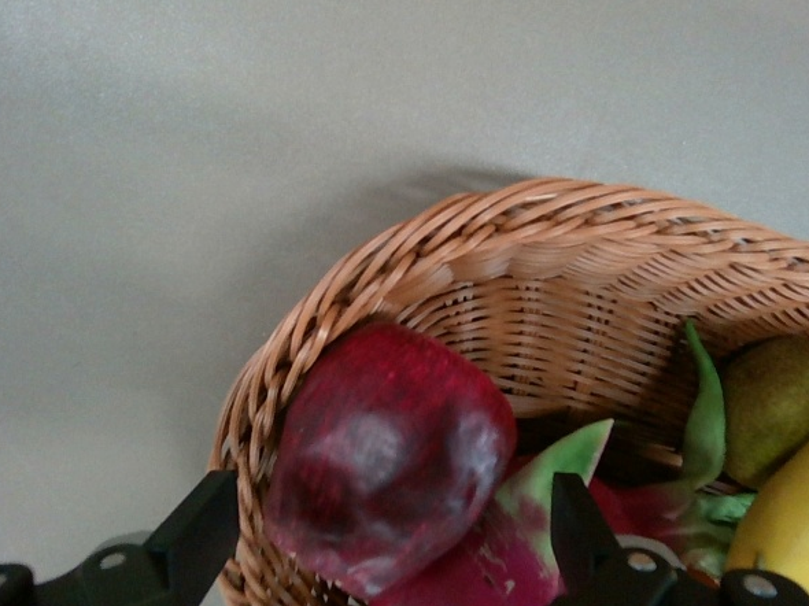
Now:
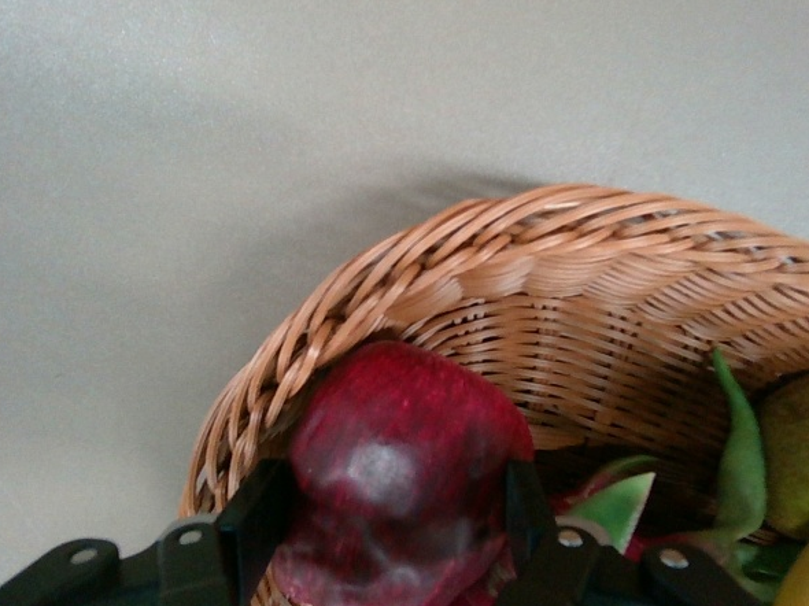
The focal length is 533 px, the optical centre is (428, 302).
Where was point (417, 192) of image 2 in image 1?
[405, 185]
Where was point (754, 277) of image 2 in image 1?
[712, 257]
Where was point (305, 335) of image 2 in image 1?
[314, 318]
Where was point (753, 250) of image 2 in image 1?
[710, 232]
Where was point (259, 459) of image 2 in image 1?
[274, 432]
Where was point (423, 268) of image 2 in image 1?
[418, 256]
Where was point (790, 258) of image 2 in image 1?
[743, 239]
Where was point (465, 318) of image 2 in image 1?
[456, 300]
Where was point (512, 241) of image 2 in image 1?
[496, 230]
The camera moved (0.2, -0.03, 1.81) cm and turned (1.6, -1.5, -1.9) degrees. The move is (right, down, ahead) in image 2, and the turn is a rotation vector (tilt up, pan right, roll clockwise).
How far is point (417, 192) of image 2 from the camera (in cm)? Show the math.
Match in image 1: (405, 185)
Lens distortion: small
Without the rotation = (405, 185) rotated by (-1.6, 1.5, 1.9) degrees = (423, 200)
Parallax in y = 200 − 192 = 8 px, too small to triangulate
Estimated depth ≈ 20.3 cm
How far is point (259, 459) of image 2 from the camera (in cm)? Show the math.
Match in image 1: (274, 432)
Lens distortion: small
Without the rotation = (274, 432) rotated by (-1.6, 1.5, 1.9) degrees = (284, 442)
Parallax in x = 284 − 259 = 25 px
Pixels from centre = 284 − 428 = -144 px
Depth = (focal length × move right − pixels from centre × move ahead) / parallax = (533 × 0.2 − (-144) × 1.81) / 25 = (106.6 − (-260.64)) / 25 = 367.24 / 25 = 14.7 cm
